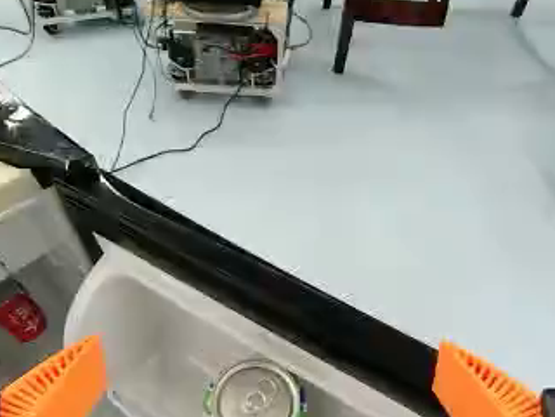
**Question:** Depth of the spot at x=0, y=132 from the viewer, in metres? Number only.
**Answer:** 0.29

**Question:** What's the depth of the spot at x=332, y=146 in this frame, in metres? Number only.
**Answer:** 1.63

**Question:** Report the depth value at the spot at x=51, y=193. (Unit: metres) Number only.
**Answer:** 0.30

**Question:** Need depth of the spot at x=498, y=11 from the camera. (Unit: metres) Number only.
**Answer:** 2.62

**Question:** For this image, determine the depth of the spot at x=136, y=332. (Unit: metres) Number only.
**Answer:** 0.32

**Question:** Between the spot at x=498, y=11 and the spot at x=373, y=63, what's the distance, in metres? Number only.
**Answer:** 1.11

